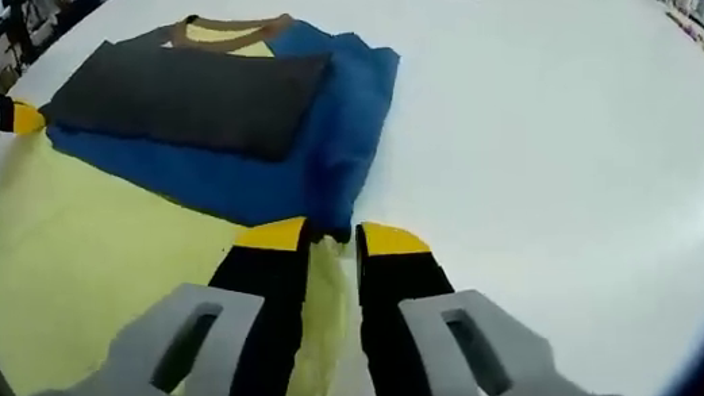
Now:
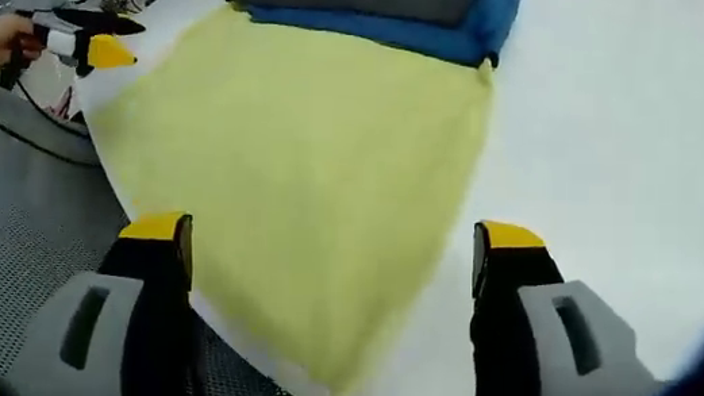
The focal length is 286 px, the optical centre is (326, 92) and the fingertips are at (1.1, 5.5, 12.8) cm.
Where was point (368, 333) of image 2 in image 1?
out of view
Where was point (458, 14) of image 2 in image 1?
[290, 120]
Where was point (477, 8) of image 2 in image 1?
[325, 101]
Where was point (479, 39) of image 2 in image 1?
[321, 181]
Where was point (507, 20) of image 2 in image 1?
[374, 128]
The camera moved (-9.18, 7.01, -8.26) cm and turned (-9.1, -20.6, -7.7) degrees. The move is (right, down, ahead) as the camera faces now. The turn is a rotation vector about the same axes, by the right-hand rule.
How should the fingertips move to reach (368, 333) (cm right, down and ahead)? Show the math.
Match in image 1: out of view, so can't triangulate
Depth by eye ≈ 10.6 cm
Right of the camera ≈ 2.2 cm
Down from the camera ≈ 12.3 cm
From the fingertips = (right, down, depth) − fingertips = (2.2, 12.3, 10.6) − (1.1, 5.5, 12.8) = (1.1, 6.8, -2.2) cm
If I closed now, would that point be between the fingertips? no
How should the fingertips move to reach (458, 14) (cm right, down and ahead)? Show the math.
Match in image 1: (290, 120)
Lens distortion: too large to triangulate
Depth by eye ≈ 25.0 cm
Right of the camera ≈ 12.9 cm
Down from the camera ≈ -7.6 cm
From the fingertips = (right, down, depth) − fingertips = (12.9, -7.6, 25.0) − (1.1, 5.5, 12.8) = (11.8, -13.1, 12.2) cm
If I closed now, would that point be between the fingertips? no
